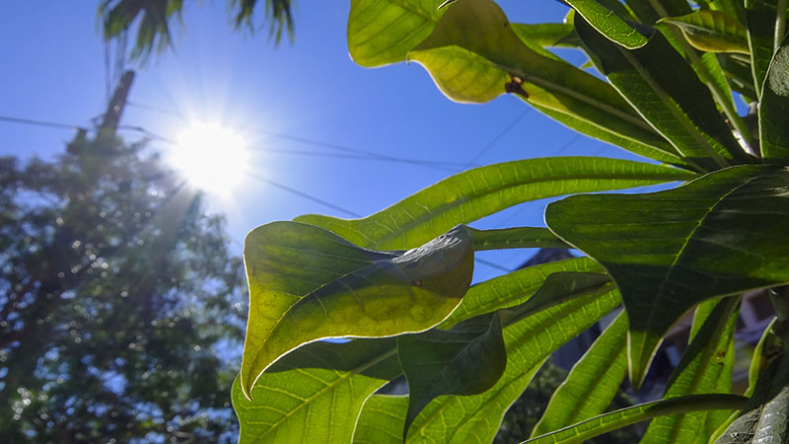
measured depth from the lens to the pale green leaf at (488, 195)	0.441 m.
